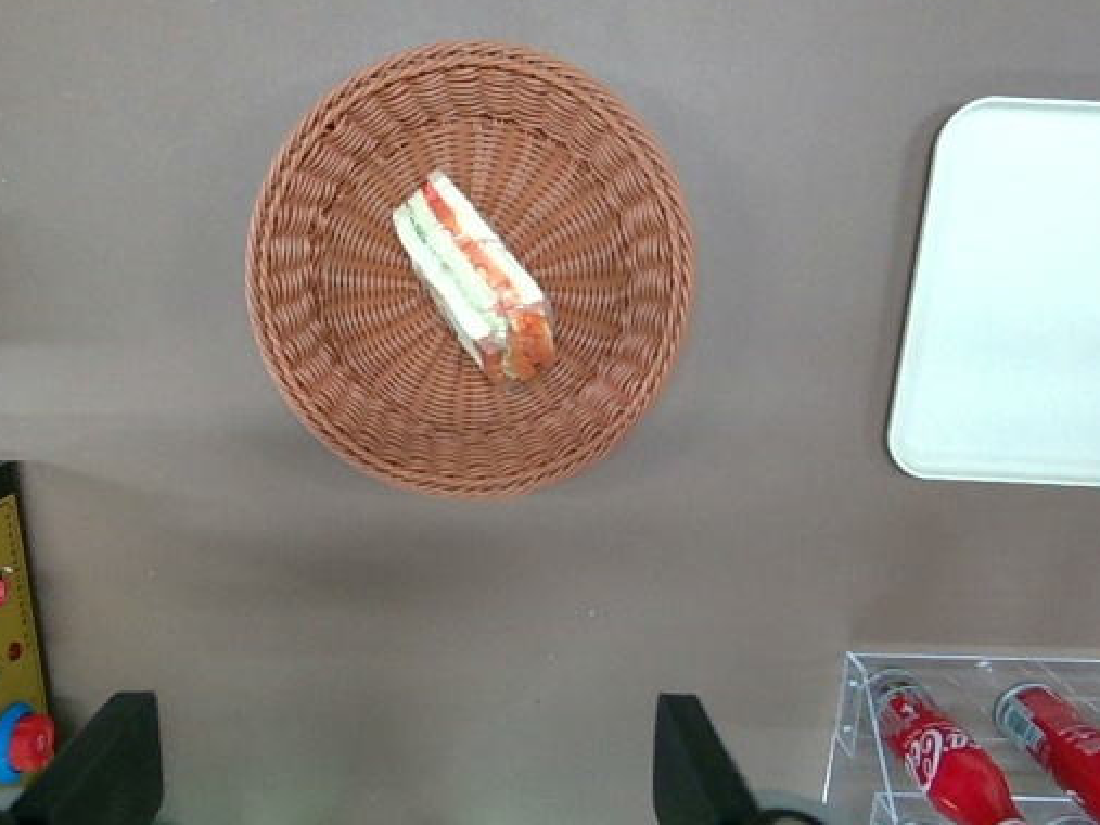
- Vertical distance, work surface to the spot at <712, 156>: 0.0 inches.
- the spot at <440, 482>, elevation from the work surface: 2.4 inches.
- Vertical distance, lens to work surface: 24.1 inches.
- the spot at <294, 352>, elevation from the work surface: 1.7 inches.
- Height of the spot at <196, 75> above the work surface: 0.0 inches.
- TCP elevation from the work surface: 18.4 inches.
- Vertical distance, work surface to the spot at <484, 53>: 2.1 inches.
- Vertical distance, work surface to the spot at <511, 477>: 2.1 inches.
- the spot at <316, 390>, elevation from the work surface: 1.7 inches.
